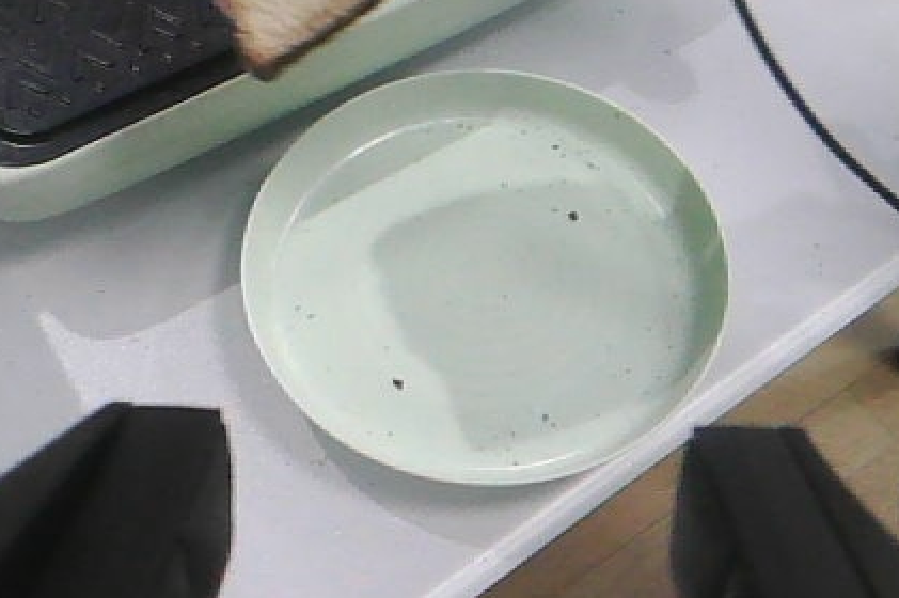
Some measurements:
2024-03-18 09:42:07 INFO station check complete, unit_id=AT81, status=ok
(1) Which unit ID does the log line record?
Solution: AT81
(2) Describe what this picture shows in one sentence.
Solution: Two dark gripper fingers reach toward a round, pale green plate scattered with dark crumbs on a white table, with a piece of toasted bread and a green appliance with a black ridged surface at the upper left.
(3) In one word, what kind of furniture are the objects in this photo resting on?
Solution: Table
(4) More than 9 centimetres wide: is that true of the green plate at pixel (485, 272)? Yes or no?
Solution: Yes.
